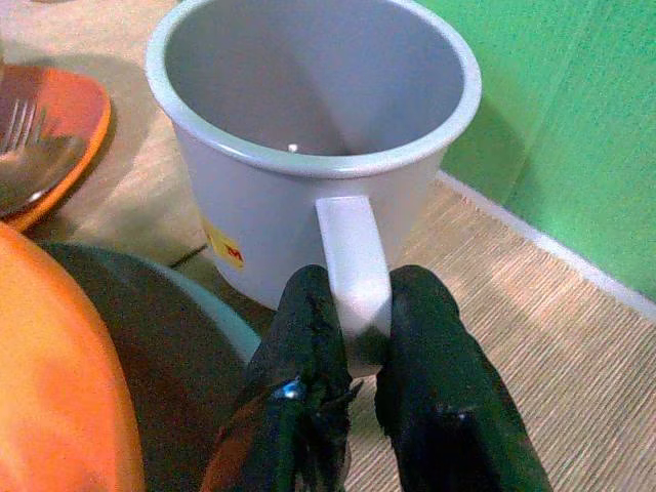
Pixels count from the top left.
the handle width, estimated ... 0.011 meters
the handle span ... 0.038 meters
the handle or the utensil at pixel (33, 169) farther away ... the utensil
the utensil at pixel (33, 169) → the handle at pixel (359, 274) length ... 0.187 meters
